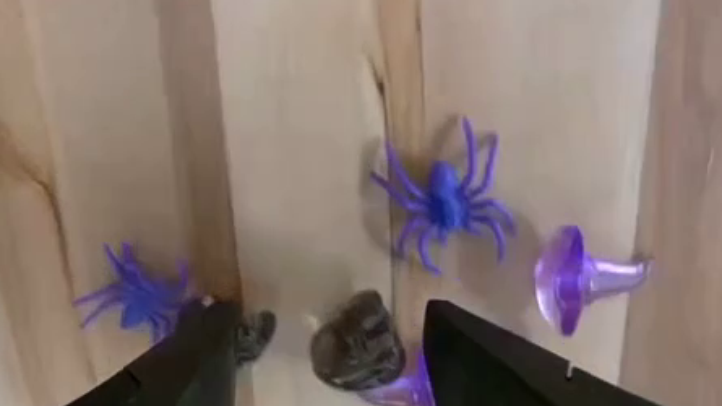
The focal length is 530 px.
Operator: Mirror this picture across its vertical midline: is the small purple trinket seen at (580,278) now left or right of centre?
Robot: left
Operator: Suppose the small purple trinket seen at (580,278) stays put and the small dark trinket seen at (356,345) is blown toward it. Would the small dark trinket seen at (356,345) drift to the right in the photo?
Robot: yes
